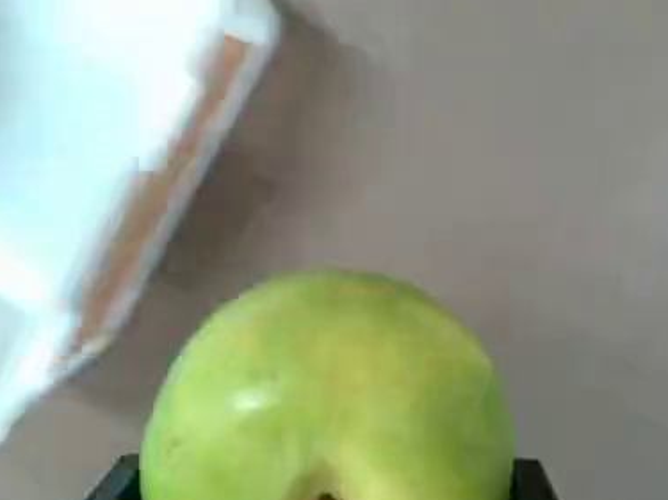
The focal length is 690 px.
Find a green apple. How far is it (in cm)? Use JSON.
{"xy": [328, 442], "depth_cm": 11.8}
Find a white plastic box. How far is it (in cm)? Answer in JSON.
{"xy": [36, 45], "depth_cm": 33.1}
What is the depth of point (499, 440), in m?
0.132
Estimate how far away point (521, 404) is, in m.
0.346
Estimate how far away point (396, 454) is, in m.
0.118
